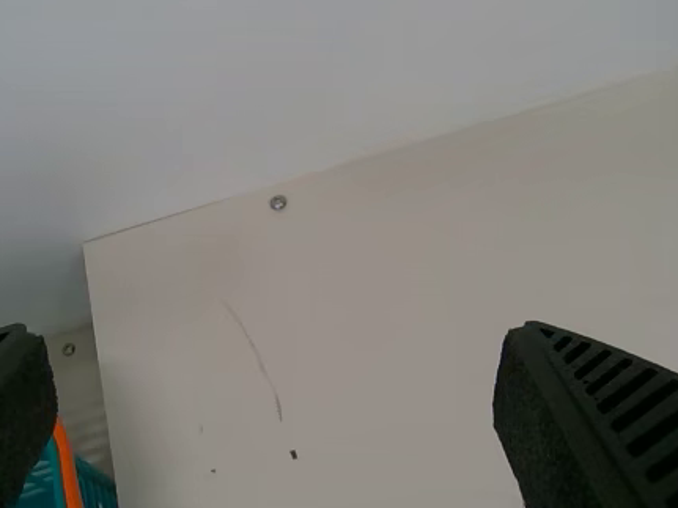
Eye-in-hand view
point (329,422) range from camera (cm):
44.0
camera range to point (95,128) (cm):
42.4
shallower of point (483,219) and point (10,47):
point (10,47)
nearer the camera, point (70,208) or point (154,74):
point (154,74)
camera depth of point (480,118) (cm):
54.1
